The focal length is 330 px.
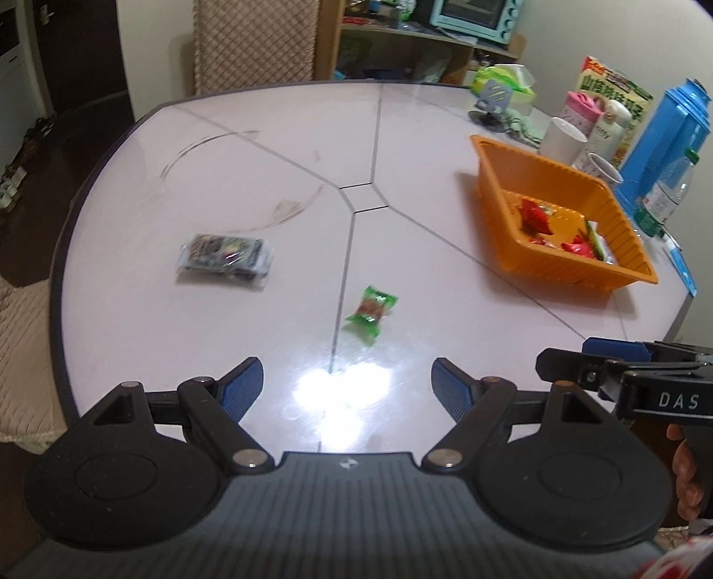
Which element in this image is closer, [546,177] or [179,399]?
[179,399]

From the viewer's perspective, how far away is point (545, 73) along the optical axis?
105.5 cm

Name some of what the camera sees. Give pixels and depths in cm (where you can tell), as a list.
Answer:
- blue thermos (664, 129)
- green-wrapped candy (372, 307): 28.3 cm
- snack box (616, 87)
- pink bottle (582, 104): 49.5 cm
- water bottle (669, 191)
- orange tray (503, 177)

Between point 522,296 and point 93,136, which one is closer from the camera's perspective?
point 522,296

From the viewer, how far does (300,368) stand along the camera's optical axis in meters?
0.26

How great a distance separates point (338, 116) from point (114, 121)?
219.7cm

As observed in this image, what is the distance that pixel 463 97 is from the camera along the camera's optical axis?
0.68 m

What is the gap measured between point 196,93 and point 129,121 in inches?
50.76

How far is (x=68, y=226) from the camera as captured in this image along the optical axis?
30.6cm

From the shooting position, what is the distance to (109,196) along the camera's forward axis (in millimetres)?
342

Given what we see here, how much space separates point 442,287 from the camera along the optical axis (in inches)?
12.91

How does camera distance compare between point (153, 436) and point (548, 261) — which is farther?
point (548, 261)

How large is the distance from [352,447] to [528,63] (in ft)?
5.34

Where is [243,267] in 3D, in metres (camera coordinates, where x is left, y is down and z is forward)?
(0.091, -0.013, 0.280)

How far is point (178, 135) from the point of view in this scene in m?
0.43

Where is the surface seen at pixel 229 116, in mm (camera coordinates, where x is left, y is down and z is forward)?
(196, -272, 475)

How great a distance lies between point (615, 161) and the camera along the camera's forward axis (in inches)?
23.47

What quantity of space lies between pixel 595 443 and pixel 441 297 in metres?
0.27
